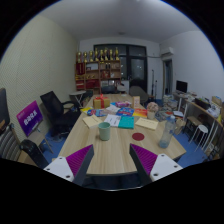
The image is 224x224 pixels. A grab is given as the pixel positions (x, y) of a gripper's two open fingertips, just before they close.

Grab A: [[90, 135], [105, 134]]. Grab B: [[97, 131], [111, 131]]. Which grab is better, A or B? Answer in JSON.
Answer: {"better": "B", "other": "misses"}

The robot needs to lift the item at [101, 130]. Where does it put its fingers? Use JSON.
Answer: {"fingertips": [[98, 132], [111, 131]]}

